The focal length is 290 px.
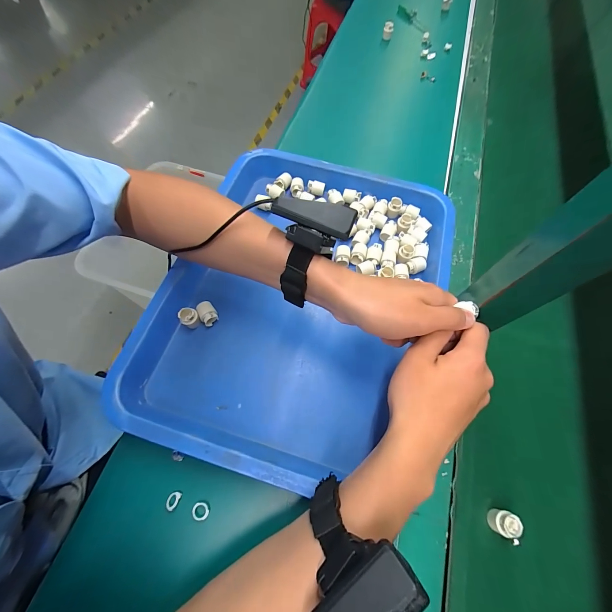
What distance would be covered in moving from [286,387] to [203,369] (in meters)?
0.103

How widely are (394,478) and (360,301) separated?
0.444ft

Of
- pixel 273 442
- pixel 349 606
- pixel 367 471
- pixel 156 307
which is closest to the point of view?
pixel 349 606

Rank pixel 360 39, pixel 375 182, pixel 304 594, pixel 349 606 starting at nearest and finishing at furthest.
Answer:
pixel 349 606, pixel 304 594, pixel 375 182, pixel 360 39

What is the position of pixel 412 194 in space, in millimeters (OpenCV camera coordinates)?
(163, -171, 441)

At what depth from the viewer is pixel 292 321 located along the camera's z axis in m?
0.376

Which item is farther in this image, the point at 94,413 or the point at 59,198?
the point at 94,413

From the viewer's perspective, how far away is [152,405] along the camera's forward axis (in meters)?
0.320

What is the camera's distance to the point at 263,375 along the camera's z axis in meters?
0.351

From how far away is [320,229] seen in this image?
0.240m

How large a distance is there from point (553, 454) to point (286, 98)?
7.273ft

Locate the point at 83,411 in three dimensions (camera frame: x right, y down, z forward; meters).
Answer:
(-0.358, 0.170, 0.464)

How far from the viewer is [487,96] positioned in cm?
61.1

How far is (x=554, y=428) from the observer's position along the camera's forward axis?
1.180ft

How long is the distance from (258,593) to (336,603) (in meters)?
0.062

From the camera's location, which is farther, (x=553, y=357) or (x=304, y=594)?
(x=553, y=357)

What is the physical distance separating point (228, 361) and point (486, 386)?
0.273m

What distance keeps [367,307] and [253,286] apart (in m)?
0.188

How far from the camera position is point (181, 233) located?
0.287 metres

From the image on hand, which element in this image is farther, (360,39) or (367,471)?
(360,39)

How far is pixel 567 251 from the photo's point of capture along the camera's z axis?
19.0cm

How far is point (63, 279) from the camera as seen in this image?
108.7cm

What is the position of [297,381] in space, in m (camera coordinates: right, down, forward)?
(-0.010, 0.091, 0.346)
